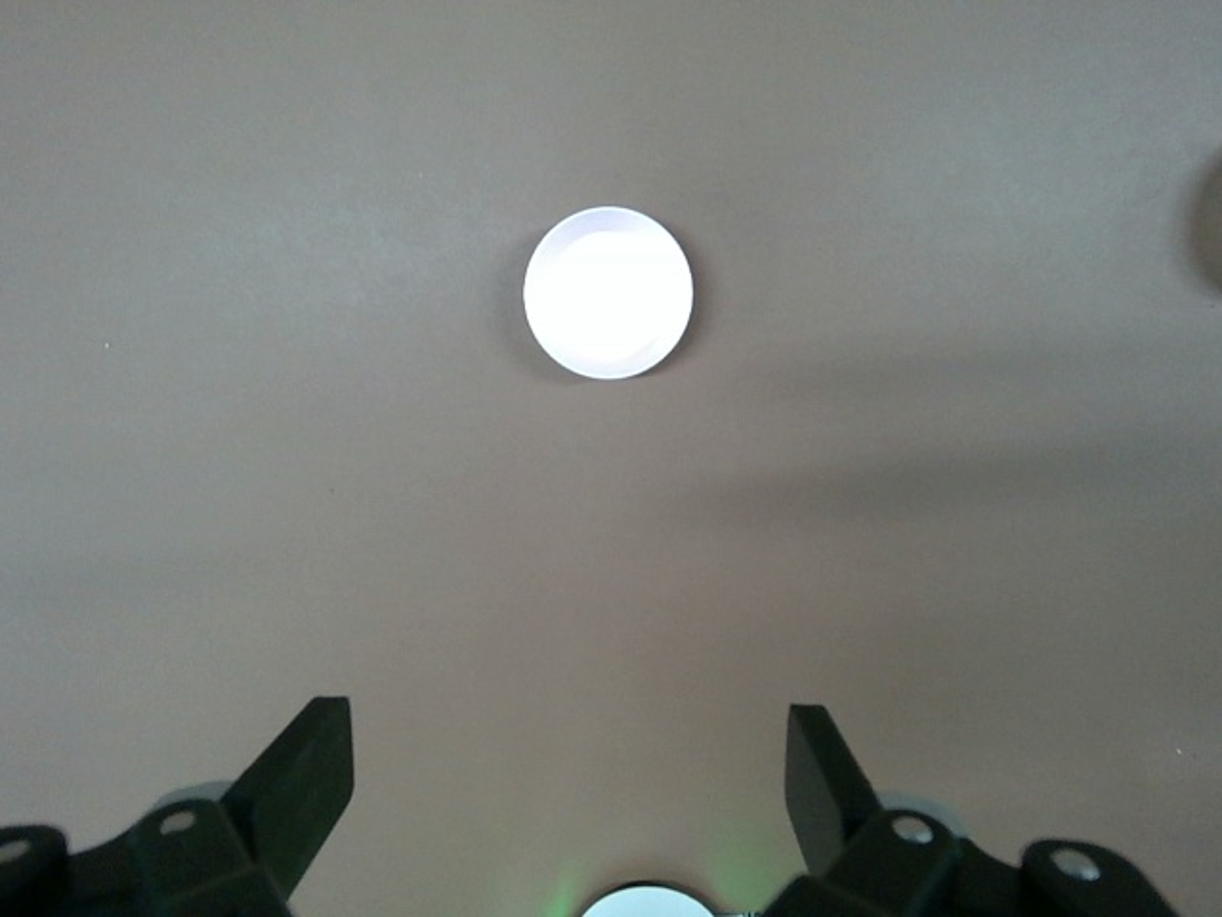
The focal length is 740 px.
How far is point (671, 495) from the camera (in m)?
0.595
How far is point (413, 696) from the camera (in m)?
0.636
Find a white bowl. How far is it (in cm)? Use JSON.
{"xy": [608, 276], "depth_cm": 56.2}
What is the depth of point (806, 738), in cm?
13.6
